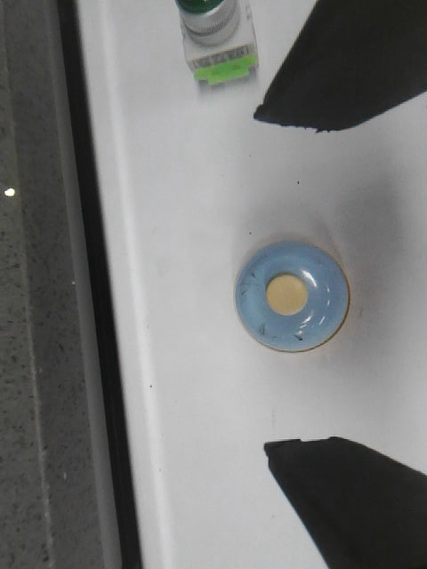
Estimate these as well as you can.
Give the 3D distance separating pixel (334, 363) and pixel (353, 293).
4.0 centimeters

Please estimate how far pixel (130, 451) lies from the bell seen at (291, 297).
14.7 centimeters

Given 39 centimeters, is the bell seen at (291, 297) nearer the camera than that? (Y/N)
Y

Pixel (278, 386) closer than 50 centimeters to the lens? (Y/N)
Y

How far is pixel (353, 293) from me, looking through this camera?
24.5 centimeters

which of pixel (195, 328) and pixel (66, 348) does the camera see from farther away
pixel (195, 328)

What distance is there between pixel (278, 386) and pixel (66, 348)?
12.2 centimeters

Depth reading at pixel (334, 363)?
24.6 centimeters

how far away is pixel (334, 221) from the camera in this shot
24.9 centimeters

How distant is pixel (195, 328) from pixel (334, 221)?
10.3 centimeters

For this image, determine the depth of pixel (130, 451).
27.8 centimeters

